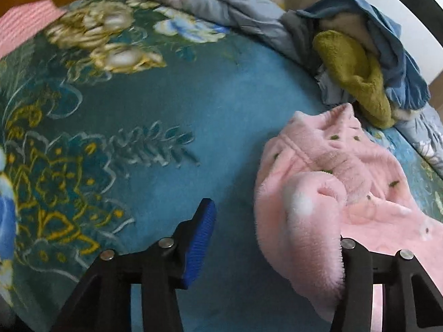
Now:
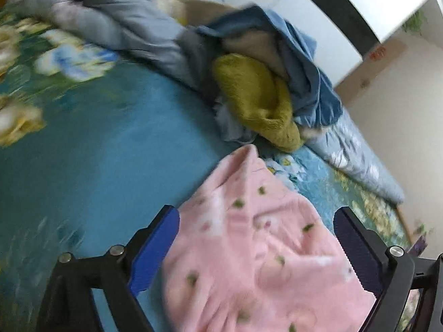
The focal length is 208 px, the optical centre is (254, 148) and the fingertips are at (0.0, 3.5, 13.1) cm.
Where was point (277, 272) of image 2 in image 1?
[362, 208]
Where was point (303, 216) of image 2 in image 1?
[391, 173]
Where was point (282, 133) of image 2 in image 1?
[375, 99]
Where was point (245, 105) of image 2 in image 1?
[342, 70]
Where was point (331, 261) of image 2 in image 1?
[412, 212]
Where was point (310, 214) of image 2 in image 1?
[397, 172]
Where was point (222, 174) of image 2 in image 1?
[321, 123]
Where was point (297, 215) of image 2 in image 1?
[385, 170]
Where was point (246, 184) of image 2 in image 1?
[343, 126]
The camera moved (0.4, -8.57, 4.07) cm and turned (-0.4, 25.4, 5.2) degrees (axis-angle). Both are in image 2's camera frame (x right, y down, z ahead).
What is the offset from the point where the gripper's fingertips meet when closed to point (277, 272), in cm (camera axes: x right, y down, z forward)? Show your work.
Same point in image 1: (362, 208)
Lens distortion: too large to triangulate
Depth ≈ 21.9 cm
Right of the camera ≈ 2.7 cm
Down from the camera ≈ 14.9 cm
Offset = (right, down, depth) - fingertips = (2.7, 14.9, 21.9) - (0.0, 3.5, 13.1) = (2.7, 11.4, 8.8) cm
Between the fingers? no
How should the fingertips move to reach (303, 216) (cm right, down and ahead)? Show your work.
Same point in image 1: (391, 173)
Lens distortion: significant, but it mostly cancels in the depth
With the camera's turn undone = (391, 173) rotated by (0.4, -25.4, -5.2) degrees = (284, 161)
Shift in y = 161 - 216 = -55 px
Pixels from centre = 161 - 148 = 13 px
Depth = (focal length × move down - pixels from centre × move ahead) / shift = (208 × (-8.57) - 13 × 4.07) / (-55) = (-1782.56 - 52.91) / (-55) = -1835.47 / (-55) = 33.4 cm
Right of the camera ≈ 8.4 cm
Down from the camera ≈ 11.4 cm
Offset = (right, down, depth) - fingertips = (8.4, 11.4, 33.4) - (0.0, 3.5, 13.1) = (8.4, 7.9, 20.3) cm
Between the fingers? no
